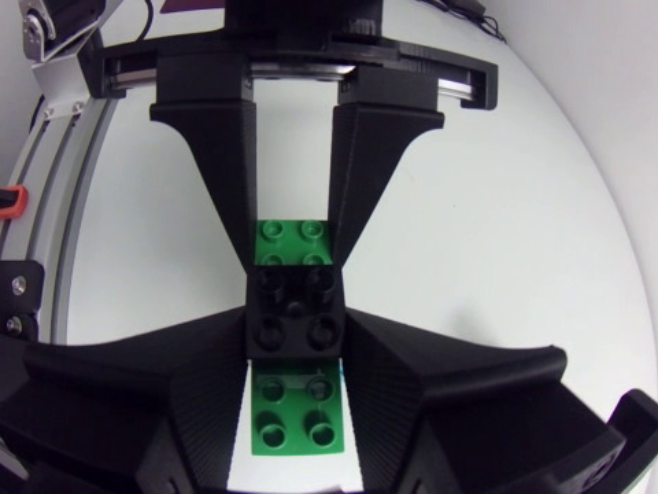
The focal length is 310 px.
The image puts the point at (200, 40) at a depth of 3.1 inches.
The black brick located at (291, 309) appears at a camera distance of 4.2 inches.
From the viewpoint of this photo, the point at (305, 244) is 5.0 inches away.
